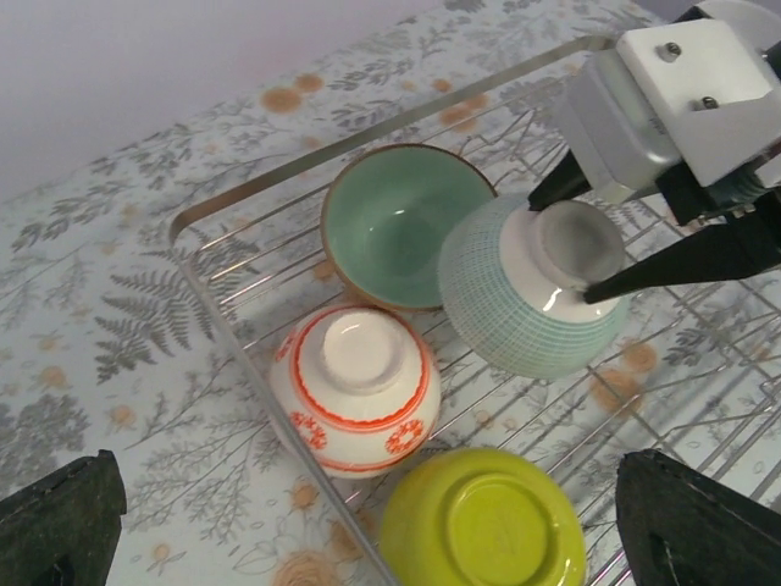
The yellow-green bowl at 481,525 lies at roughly 26.3 cm from the camera.
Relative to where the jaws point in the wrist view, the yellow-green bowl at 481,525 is 14.6 cm down.
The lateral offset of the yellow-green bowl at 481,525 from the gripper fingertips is 5.9 cm right.
